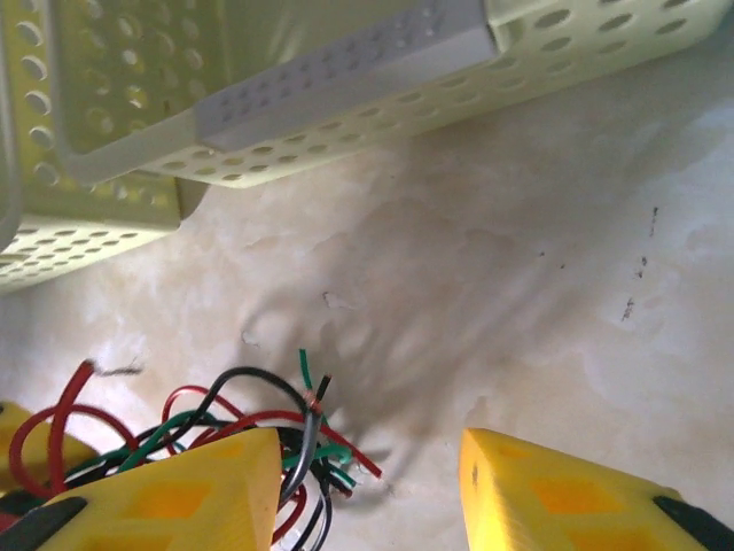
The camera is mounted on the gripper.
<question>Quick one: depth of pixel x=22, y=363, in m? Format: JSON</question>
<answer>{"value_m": 0.306}</answer>
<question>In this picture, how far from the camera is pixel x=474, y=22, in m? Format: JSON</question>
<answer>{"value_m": 0.089}</answer>
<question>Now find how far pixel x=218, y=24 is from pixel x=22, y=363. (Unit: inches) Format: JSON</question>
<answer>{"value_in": 10.2}</answer>
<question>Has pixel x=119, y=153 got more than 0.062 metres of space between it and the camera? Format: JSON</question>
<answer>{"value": true}</answer>
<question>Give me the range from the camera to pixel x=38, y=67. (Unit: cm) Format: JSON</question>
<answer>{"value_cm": 18.0}</answer>
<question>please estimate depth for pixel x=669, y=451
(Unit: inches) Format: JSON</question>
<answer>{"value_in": 5.7}</answer>
